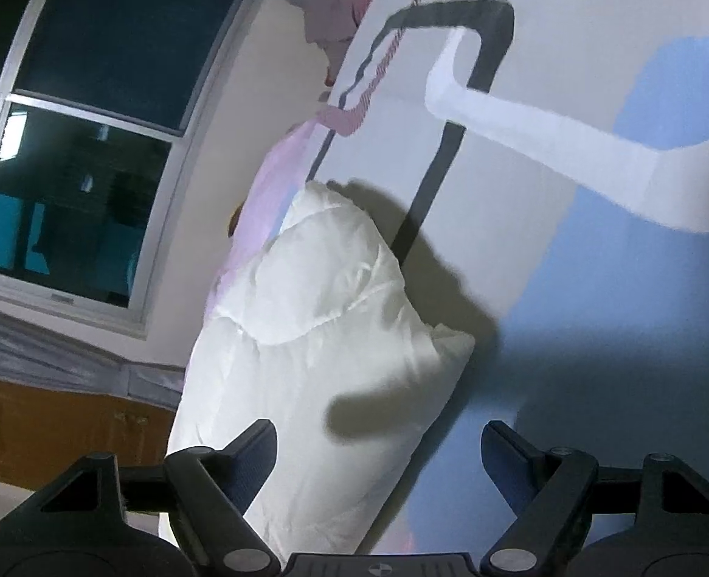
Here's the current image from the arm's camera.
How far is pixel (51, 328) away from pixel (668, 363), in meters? 2.20 meters
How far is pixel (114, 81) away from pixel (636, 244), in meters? 1.91 meters
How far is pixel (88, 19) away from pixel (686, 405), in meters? 2.03 meters
